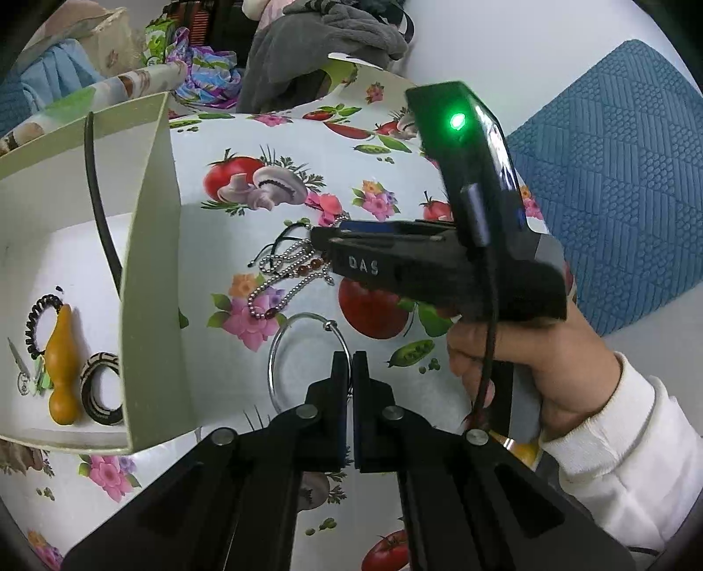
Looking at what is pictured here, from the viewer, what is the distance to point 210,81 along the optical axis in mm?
739

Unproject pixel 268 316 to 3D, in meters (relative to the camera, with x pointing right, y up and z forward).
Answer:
(-0.057, -0.019, 0.185)

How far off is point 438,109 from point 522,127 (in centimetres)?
38.3

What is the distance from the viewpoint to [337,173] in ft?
0.90

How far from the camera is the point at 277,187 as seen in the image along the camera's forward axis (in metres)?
0.23

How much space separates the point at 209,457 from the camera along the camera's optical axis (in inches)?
2.15

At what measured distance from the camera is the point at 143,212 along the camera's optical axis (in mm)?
81

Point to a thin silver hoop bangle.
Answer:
[276, 341]

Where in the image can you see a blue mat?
(615, 185)

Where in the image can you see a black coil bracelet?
[37, 316]

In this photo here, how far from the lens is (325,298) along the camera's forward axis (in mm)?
210

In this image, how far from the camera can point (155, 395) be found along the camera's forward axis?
76 mm

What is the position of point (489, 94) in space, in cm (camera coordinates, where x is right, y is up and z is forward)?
(31.7, 44.0, 42.6)

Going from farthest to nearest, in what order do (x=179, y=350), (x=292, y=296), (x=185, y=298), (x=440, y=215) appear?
(x=440, y=215)
(x=292, y=296)
(x=185, y=298)
(x=179, y=350)

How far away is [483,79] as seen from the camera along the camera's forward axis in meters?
0.43

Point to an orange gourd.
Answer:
[61, 365]

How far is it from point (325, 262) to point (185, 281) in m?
0.11

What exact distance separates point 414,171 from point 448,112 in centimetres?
26.2

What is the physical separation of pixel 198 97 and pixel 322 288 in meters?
1.12

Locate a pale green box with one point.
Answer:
(149, 272)

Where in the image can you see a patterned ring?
[101, 389]

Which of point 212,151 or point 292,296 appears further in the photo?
point 212,151

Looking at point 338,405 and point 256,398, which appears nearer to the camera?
point 338,405
